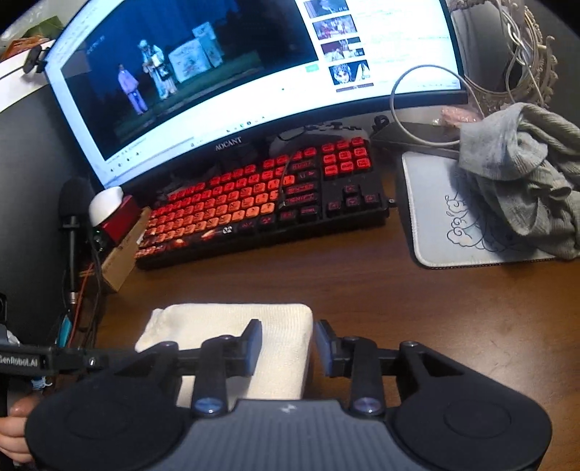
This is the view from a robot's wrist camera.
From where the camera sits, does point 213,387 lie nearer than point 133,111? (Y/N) Y
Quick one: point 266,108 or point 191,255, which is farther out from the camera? point 191,255
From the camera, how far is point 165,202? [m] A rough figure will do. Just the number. 0.40
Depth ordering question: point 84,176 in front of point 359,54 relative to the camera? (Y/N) N
